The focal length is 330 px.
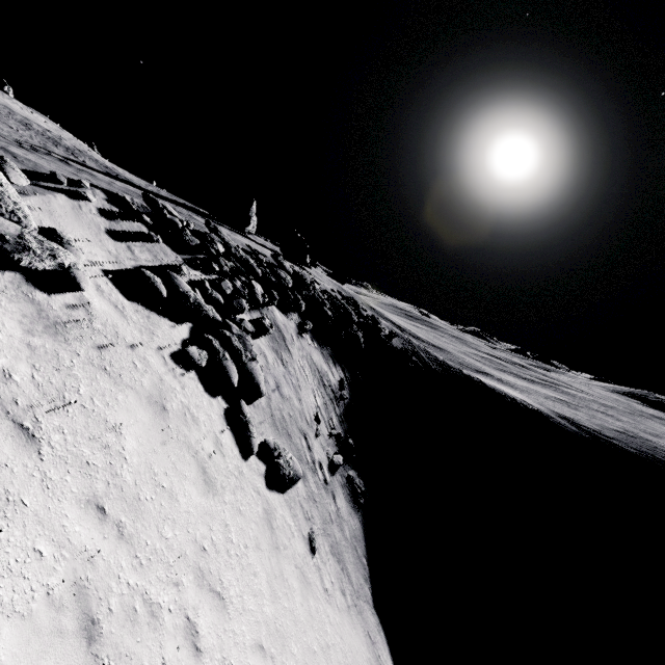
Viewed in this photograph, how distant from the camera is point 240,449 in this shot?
35.5 ft

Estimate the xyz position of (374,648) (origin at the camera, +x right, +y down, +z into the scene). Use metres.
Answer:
(1.59, 11.97, 12.58)

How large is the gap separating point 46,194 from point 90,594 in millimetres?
9811

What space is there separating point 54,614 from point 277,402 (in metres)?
10.4

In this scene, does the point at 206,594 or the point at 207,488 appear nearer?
the point at 206,594

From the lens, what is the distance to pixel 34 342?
6.28 meters

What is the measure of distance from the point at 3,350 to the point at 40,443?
173cm

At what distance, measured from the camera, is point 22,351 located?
5.96m

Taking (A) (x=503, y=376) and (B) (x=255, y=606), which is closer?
(B) (x=255, y=606)

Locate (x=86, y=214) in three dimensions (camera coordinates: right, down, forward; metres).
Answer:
(-7.74, -3.71, 10.47)

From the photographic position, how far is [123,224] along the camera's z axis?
12133 millimetres

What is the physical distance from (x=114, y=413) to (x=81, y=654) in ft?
12.5

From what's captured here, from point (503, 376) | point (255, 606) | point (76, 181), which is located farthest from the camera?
point (503, 376)

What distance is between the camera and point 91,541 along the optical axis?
538 centimetres

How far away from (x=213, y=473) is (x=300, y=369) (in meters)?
9.59

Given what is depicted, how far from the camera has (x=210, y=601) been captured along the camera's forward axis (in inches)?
277

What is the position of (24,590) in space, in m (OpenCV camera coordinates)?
(-3.96, 3.32, 4.27)

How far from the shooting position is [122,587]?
548 centimetres

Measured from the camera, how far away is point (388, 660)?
42.2ft

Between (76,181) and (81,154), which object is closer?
(76,181)

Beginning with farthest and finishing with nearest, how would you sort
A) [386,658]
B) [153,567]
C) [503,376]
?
[503,376], [386,658], [153,567]

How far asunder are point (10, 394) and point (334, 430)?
14.8 meters

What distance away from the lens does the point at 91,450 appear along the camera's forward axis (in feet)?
20.1
